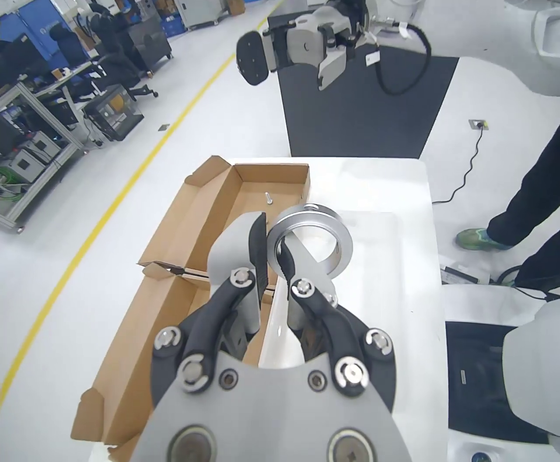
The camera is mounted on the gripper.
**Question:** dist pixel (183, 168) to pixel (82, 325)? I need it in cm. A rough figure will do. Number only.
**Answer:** 141

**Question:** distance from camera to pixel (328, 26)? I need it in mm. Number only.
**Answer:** 222

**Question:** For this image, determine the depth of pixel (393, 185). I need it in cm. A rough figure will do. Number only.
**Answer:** 52

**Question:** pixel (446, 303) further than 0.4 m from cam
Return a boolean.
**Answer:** True

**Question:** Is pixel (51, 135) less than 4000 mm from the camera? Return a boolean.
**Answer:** True

